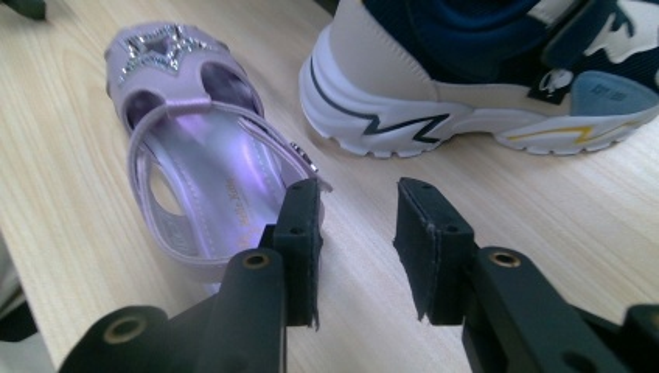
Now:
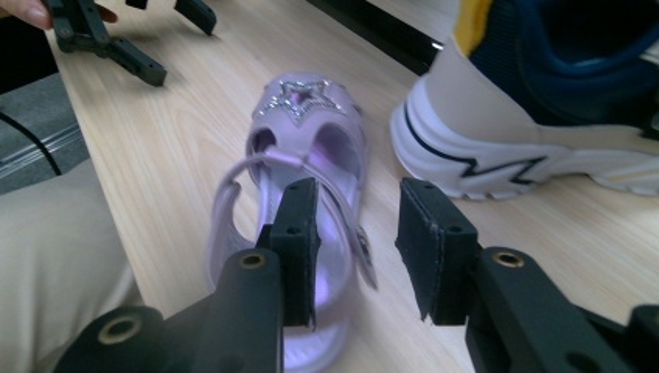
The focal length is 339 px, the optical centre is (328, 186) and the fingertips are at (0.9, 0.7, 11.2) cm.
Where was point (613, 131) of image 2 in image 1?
[507, 90]
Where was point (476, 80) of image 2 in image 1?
[372, 28]
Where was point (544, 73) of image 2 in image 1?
[435, 24]
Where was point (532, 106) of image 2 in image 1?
[427, 61]
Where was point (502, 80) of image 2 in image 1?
[396, 30]
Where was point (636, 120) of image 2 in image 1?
[527, 80]
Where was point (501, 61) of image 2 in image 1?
[393, 9]
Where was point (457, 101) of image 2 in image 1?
[356, 53]
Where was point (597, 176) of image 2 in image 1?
[498, 135]
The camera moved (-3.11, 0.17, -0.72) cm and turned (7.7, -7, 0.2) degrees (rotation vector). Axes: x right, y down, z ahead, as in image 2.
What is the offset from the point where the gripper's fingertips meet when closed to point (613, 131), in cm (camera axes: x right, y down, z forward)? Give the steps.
Same point in image 1: (507, 90)
Lens distortion: small
Corrected for the turn = (507, 90) rotated by (-7.7, 7, -0.2) degrees = (557, 132)
Shift in x = 557 - 613 = -56 px
Pixels from centre = 557 - 328 = 229 px
Depth = (focal length · move right - pixels from centre · move ahead) / shift = (339 · (-3.11) - 229 · (-0.72)) / (-56) = (-1054.29 - (-164.88)) / (-56) = -889.41 / (-56) = 15.9 cm
Right of the camera = (x - centre x) · depth / focal length = (613 - 328) · 15.9 / 339 = 13.4 cm
Down from the camera = (y - centre y) · depth / focal length = (131 - 186) · 15.9 / 339 = -2.6 cm
Offset = (right, down, depth) - fingertips = (13.4, -2.6, 15.9) - (0.9, 0.7, 11.2) = (12.5, -3.3, 4.7) cm
Between the fingers? no
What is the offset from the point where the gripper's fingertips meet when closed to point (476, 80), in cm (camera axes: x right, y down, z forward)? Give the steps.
Same point in image 1: (372, 28)
Lens distortion: small
Corrected for the turn = (372, 28) rotated by (-7.7, 7, -0.2) degrees = (411, 77)
Shift in x = 411 - 476 = -65 px
Pixels from centre = 411 - 328 = 83 px
Depth = (focal length · move right - pixels from centre · move ahead) / shift = (339 · (-3.11) - 83 · (-0.72)) / (-65) = (-1054.29 - (-59.76)) / (-65) = -994.53 / (-65) = 15.3 cm
Right of the camera = (x - centre x) · depth / focal length = (476 - 328) · 15.3 / 339 = 6.7 cm
Down from the camera = (y - centre y) · depth / focal length = (80 - 186) · 15.3 / 339 = -4.8 cm
Offset = (right, down, depth) - fingertips = (6.7, -4.8, 15.3) - (0.9, 0.7, 11.2) = (5.8, -5.5, 4.1) cm
Between the fingers? no
